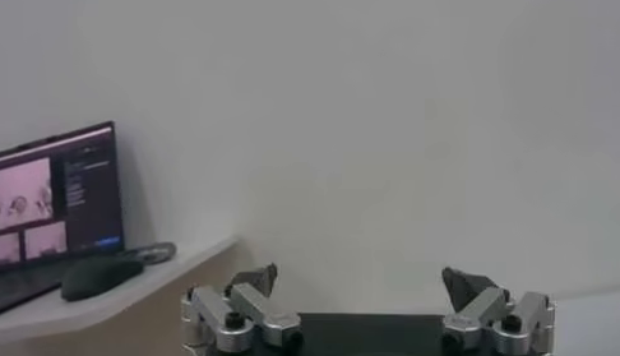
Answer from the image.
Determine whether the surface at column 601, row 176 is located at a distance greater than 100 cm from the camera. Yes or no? No.
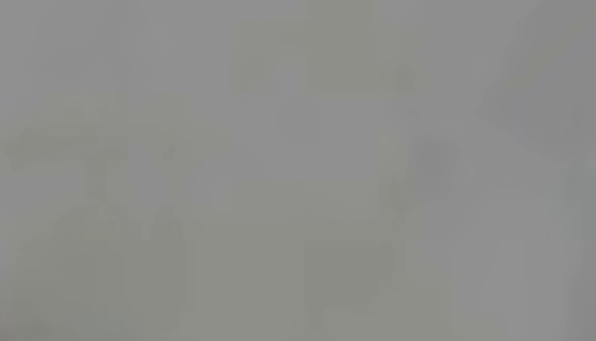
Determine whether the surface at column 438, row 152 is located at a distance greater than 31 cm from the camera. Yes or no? Yes.
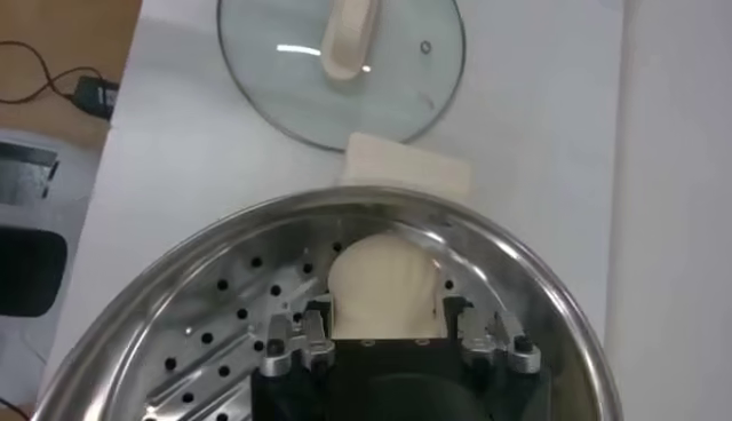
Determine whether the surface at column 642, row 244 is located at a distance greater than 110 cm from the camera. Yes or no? No.
